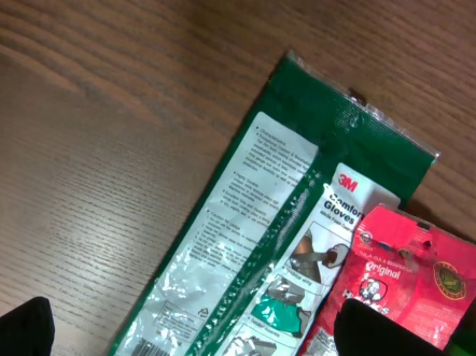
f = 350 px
If this photo were printed on thin paper and held up to a light, would the red pouch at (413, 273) look to the left or right of the green pack when seen from the front?
Answer:
right
If you stood in front of the camera looking at it, would the green pack be on your right?
Answer:
no
Where, left or right, would the red pouch be in a left-right mirrored copy of the picture?
Answer:
left
